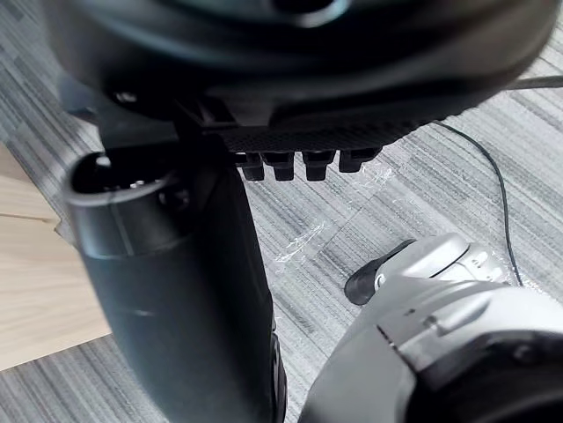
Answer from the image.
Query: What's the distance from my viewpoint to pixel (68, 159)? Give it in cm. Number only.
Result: 81.1
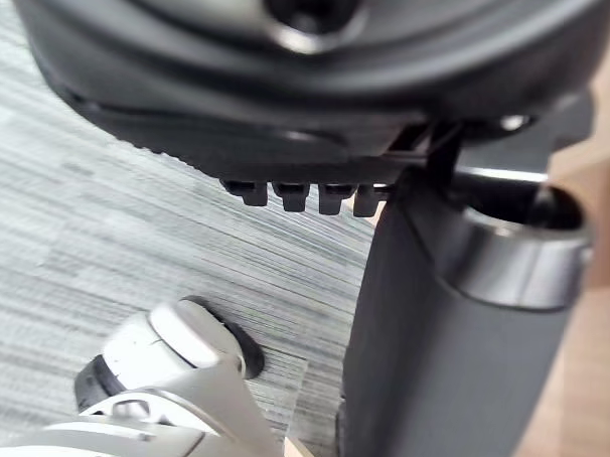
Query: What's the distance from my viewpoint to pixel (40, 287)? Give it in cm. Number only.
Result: 49.1
